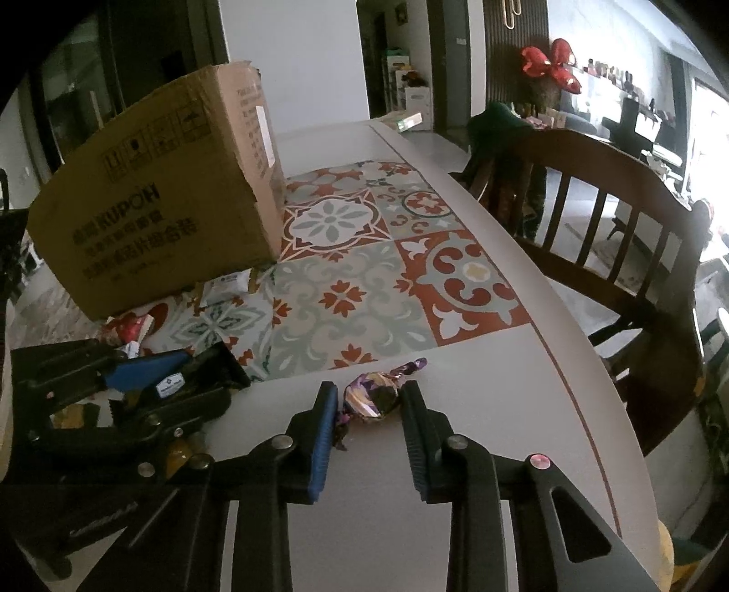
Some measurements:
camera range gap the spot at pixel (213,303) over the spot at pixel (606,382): 72 millimeters
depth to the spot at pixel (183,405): 101 millimeters
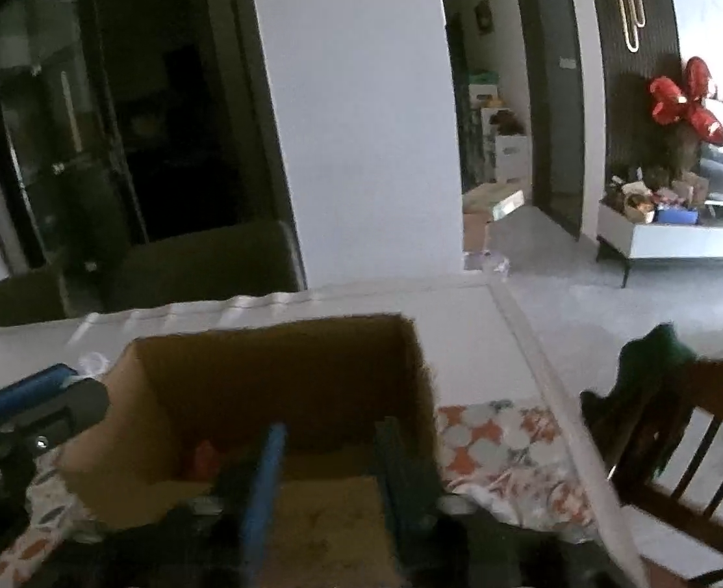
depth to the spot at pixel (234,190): 1524 millimeters
